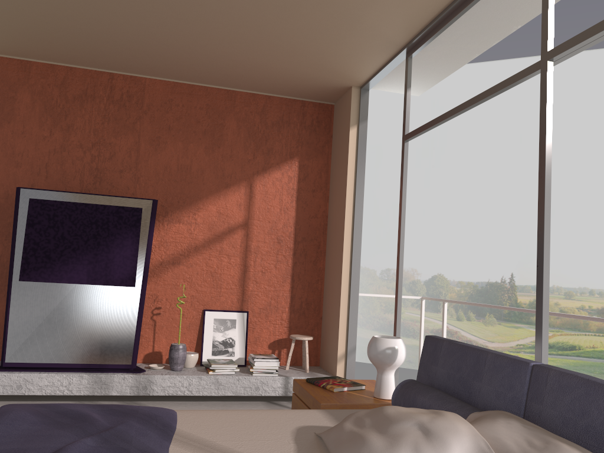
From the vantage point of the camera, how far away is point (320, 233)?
5695 millimetres

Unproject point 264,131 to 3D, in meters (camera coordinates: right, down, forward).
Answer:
(-0.40, -1.02, 5.62)

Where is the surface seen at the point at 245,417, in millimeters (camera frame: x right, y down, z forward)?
(-260, 873, 2393)

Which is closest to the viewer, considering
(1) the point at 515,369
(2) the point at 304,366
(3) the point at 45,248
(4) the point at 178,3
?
(1) the point at 515,369

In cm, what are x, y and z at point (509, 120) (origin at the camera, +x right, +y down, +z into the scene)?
(825, -421, 2081)

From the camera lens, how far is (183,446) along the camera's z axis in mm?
1957

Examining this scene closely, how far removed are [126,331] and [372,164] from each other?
760 inches

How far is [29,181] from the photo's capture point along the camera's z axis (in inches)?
197

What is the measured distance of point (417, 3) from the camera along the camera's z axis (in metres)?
3.64

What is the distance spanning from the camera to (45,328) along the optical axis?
4.53 meters

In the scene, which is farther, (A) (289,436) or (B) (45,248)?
(B) (45,248)

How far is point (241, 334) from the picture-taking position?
5349mm

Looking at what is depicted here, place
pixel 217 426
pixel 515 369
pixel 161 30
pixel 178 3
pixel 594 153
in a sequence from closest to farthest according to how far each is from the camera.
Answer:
pixel 515 369, pixel 217 426, pixel 178 3, pixel 161 30, pixel 594 153

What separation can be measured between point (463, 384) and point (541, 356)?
0.46 metres

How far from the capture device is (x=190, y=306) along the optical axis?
5298mm

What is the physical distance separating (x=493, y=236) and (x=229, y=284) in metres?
17.3

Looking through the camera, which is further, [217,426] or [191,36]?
[191,36]

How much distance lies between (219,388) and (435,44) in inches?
138

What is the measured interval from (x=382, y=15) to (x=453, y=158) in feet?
61.3

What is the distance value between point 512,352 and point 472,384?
63.8 feet

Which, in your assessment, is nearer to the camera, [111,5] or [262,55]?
[111,5]

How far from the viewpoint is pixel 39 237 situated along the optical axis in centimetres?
461

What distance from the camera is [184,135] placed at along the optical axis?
5.41 metres
